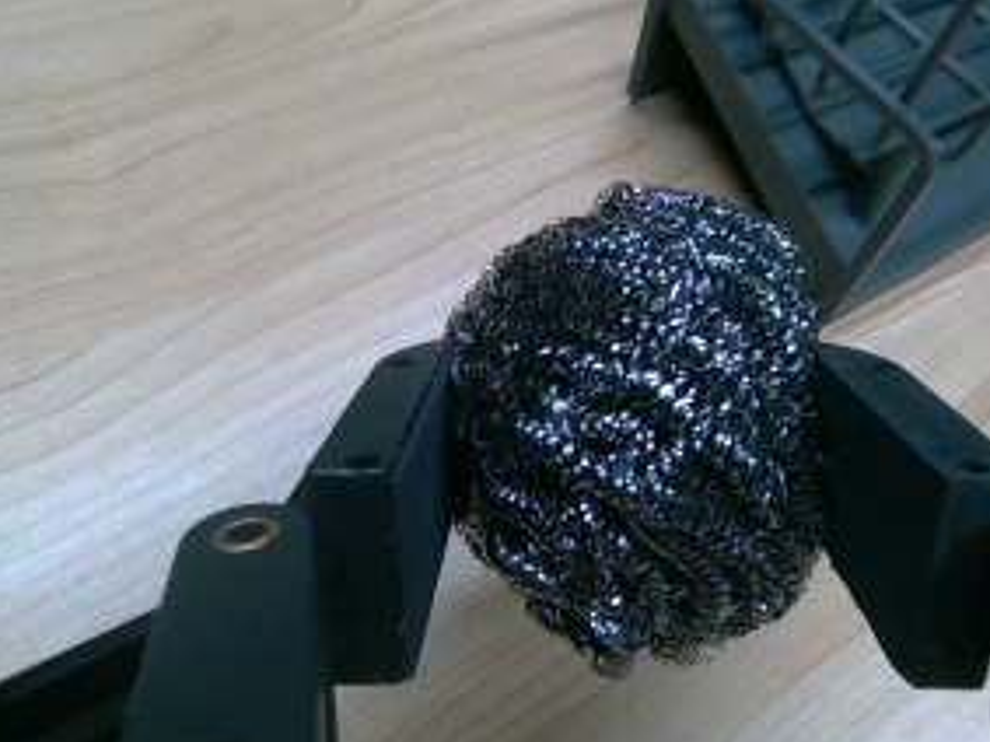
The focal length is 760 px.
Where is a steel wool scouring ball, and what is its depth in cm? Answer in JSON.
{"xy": [641, 505], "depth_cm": 8.3}
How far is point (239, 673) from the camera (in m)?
0.054
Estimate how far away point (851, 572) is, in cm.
8.9
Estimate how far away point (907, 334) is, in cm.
20.4
